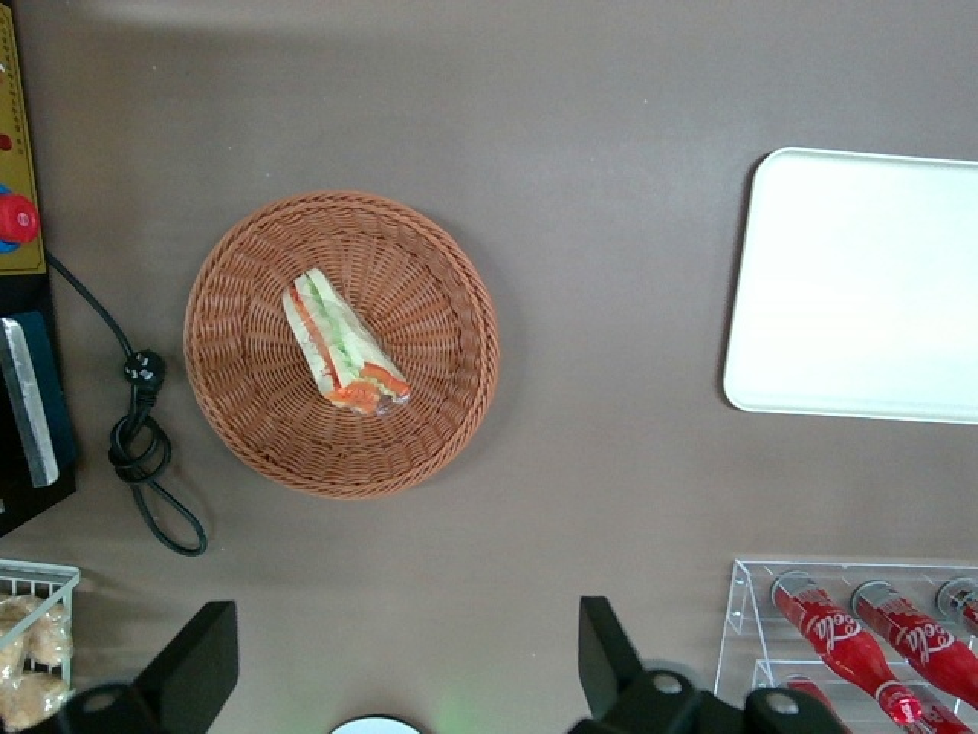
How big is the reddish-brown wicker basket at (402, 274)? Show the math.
Real size ≈ 29.0 cm
Edges: (185, 344), (497, 344)
Apparent size = 497 - 185 = 312 px
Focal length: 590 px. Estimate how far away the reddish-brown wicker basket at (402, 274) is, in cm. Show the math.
Depth = focal length · real size / apparent size = 590 · 29.0 / 312 = 54.8 cm
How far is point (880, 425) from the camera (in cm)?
63.9
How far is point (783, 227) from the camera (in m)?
0.598
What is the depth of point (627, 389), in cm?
62.5
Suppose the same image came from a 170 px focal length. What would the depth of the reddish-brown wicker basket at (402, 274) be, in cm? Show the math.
Depth = focal length · real size / apparent size = 170 · 29.0 / 312 = 15.8 cm
